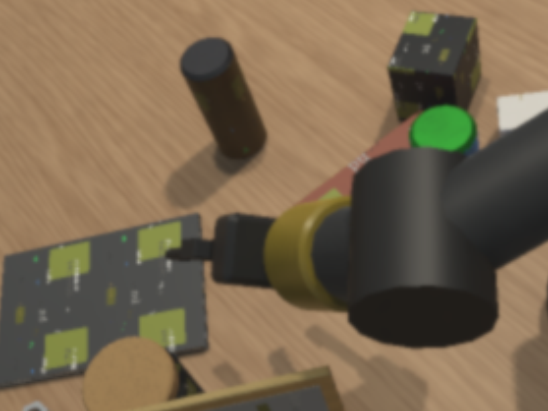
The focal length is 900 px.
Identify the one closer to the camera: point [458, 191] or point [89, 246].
point [458, 191]

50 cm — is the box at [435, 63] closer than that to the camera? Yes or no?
No.

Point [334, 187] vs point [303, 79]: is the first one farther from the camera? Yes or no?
No.

